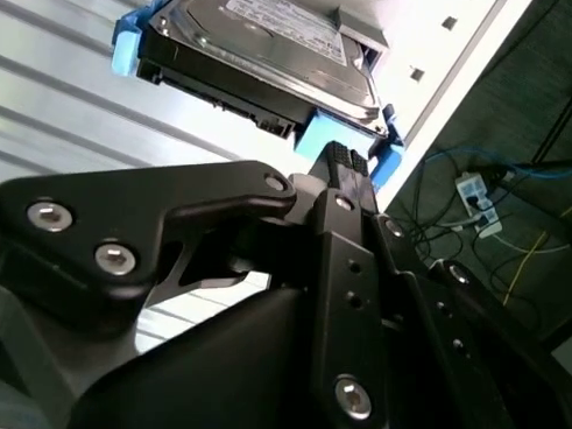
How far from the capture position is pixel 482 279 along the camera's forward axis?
60.18 inches

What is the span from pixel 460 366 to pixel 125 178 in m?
0.071

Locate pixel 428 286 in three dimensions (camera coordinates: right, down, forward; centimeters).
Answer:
(3.1, 1.5, 9.8)

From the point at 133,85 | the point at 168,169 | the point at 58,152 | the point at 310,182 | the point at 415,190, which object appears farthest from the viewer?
the point at 415,190

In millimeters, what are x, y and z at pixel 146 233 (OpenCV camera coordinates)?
(-24, 3, 81)

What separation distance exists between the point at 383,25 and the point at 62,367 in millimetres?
290

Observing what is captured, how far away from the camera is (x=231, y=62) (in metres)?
0.170

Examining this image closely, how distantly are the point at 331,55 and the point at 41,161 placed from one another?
10.72 inches

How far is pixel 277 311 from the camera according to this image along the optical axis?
84 mm

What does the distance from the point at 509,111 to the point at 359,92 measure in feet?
3.815

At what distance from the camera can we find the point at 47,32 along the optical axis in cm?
31.8

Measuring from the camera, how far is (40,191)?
0.077 metres

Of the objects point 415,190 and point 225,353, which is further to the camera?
point 415,190

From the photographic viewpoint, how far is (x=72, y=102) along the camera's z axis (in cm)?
34.7

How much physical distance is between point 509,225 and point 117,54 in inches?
56.91

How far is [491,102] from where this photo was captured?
3.859 feet

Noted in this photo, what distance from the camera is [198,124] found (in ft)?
1.161

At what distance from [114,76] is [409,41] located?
0.689 feet

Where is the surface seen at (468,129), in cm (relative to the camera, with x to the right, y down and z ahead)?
(50.1, -23.1, 122.7)

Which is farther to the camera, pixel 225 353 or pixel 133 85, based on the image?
pixel 133 85

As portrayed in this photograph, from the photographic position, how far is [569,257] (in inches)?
57.37

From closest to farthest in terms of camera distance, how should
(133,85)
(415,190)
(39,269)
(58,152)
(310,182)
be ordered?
(39,269) → (310,182) → (133,85) → (58,152) → (415,190)

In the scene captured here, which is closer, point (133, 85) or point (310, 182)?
point (310, 182)
